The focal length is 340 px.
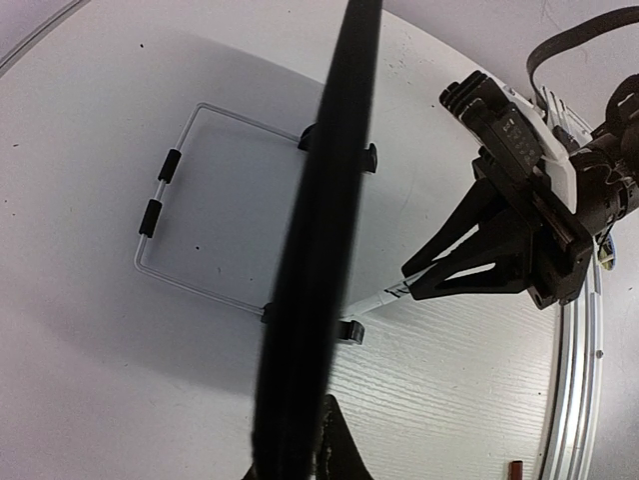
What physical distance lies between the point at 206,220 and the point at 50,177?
0.148 m

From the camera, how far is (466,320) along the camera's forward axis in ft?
0.936

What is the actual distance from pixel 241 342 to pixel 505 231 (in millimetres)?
185

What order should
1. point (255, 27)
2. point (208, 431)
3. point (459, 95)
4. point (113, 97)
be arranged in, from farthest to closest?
point (255, 27) → point (113, 97) → point (208, 431) → point (459, 95)

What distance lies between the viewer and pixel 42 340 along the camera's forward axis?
18.4 cm

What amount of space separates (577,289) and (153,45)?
438mm

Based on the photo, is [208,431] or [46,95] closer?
[208,431]

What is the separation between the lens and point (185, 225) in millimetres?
249

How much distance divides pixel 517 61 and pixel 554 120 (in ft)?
0.410

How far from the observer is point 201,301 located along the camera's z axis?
23.1 cm

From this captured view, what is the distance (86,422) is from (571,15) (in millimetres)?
788

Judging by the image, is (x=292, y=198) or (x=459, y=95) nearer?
(x=459, y=95)

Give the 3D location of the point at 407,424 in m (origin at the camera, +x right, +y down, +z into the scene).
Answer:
(0.077, 0.152, 0.235)

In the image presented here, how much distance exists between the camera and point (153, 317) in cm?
21.6

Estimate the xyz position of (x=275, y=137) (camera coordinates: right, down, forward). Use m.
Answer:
(-0.033, -0.088, 0.302)

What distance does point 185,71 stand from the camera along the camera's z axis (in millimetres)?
305

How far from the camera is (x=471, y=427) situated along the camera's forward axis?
9.68 inches

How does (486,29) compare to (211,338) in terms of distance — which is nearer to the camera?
(211,338)

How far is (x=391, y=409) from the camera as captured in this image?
0.777 feet

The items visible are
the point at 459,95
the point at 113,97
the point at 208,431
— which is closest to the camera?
the point at 459,95

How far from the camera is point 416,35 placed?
1.493ft

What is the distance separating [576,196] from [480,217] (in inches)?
2.57

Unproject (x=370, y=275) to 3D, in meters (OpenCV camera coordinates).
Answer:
(0.049, 0.034, 0.276)
